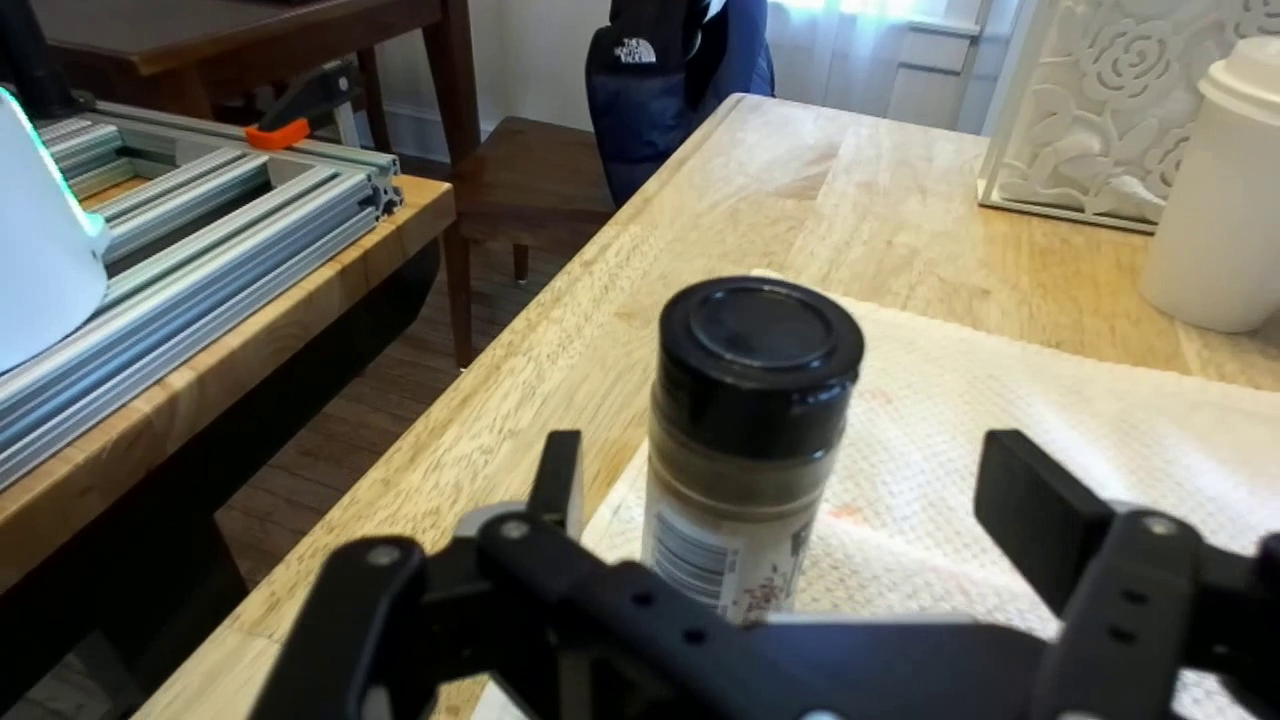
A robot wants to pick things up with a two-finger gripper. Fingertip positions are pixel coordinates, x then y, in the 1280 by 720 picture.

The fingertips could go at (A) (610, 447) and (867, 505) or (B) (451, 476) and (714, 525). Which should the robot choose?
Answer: A

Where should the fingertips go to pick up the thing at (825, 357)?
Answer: [[608, 410], [886, 457]]

